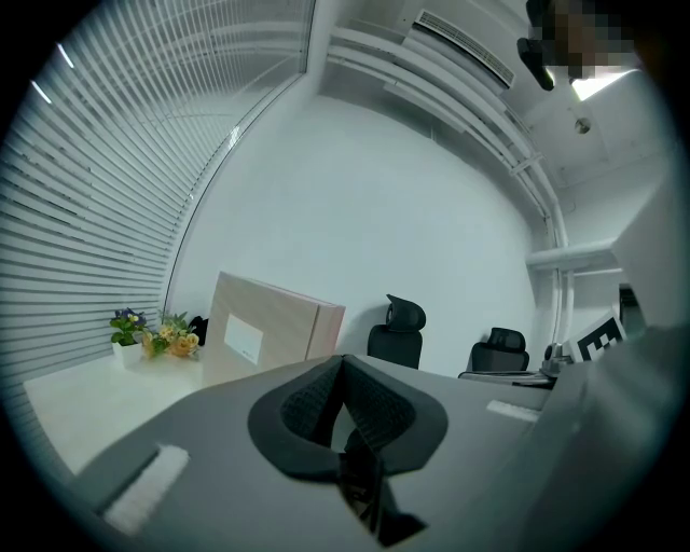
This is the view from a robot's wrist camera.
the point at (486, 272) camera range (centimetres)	114.5
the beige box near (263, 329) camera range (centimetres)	22.0
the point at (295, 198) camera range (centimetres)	83.7
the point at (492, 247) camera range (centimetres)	120.9
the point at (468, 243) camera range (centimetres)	112.0
